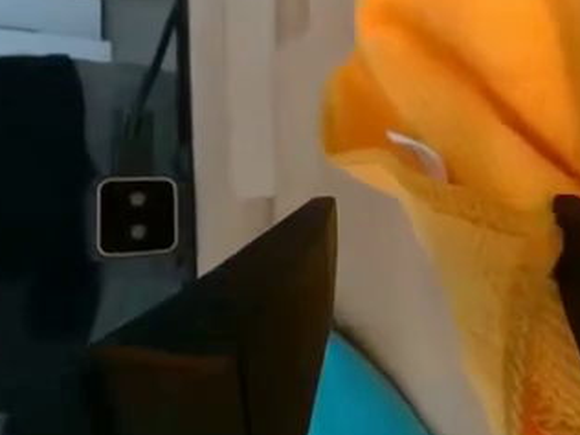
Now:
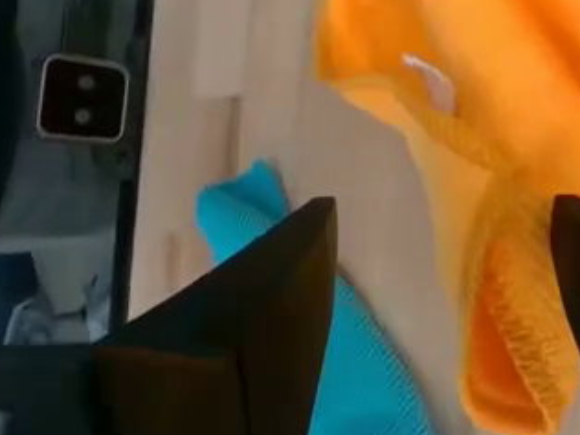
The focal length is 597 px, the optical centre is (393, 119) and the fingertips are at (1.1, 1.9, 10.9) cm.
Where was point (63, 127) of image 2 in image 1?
[121, 246]
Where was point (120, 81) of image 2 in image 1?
[169, 192]
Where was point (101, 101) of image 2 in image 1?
[154, 214]
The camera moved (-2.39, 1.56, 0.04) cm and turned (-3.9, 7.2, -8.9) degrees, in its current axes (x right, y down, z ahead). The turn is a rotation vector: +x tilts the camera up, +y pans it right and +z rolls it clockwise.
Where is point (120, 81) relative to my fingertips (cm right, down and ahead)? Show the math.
Match in image 1: (169, 192)
Lens distortion: small
Without the rotation = (169, 192) rotated by (3.9, -7.2, 8.9) degrees = (74, 111)
Disparity in x = 74 - 120 = -46 px
Pixels from centre = 74 - 393 = -319 px
Depth = (focal length * move right - pixels from centre * move ahead) / disparity = (597 * (-2.39) - (-319) * 0.04) / (-46) = (-1426.83 - (-12.76)) / (-46) = -1414.07 / (-46) = 30.7 cm
Right of the camera = (x - centre x) * depth / focal length = (120 - 393) * 30.7 / 597 = -14.0 cm
Down from the camera = (y - centre y) * depth / focal length = (81 - 119) * 30.7 / 597 = -2.0 cm
From the fingertips = (right, down, depth) - fingertips = (-14.0, -2.0, 30.7) - (1.1, 1.9, 10.9) = (-15.1, -3.9, 19.8) cm
If I closed now, would that point be between the fingertips? no
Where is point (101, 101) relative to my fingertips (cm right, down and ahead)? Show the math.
Match in image 1: (154, 214)
Lens distortion: small
Without the rotation = (154, 214) rotated by (3.9, -7.2, 8.9) degrees = (54, 131)
Disparity in x = 54 - 101 = -47 px
Pixels from centre = 54 - 393 = -339 px
Depth = (focal length * move right - pixels from centre * move ahead) / disparity = (597 * (-2.39) - (-339) * 0.04) / (-47) = (-1426.83 - (-13.56)) / (-47) = -1413.27 / (-47) = 30.1 cm
Right of the camera = (x - centre x) * depth / focal length = (101 - 393) * 30.1 / 597 = -14.7 cm
Down from the camera = (y - centre y) * depth / focal length = (101 - 119) * 30.1 / 597 = -0.9 cm
From the fingertips = (right, down, depth) - fingertips = (-14.7, -0.9, 30.1) - (1.1, 1.9, 10.9) = (-15.8, -2.8, 19.2) cm
If I closed now, would that point be between the fingertips? no
